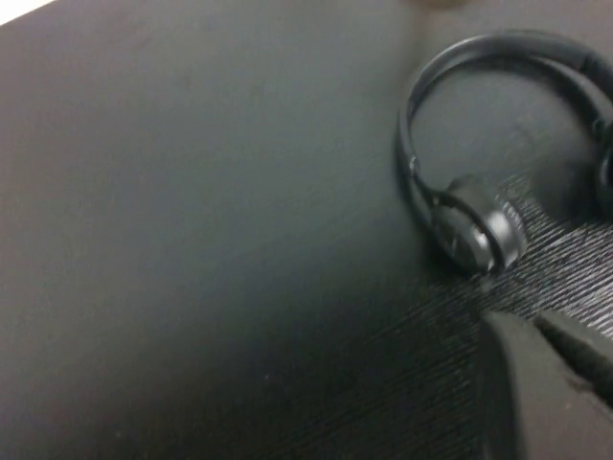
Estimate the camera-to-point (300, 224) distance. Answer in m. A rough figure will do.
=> 0.42 metres
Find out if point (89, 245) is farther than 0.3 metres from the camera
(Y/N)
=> Y
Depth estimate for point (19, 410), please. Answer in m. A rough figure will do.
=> 0.42 metres
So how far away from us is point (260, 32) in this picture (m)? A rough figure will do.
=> 0.51 metres
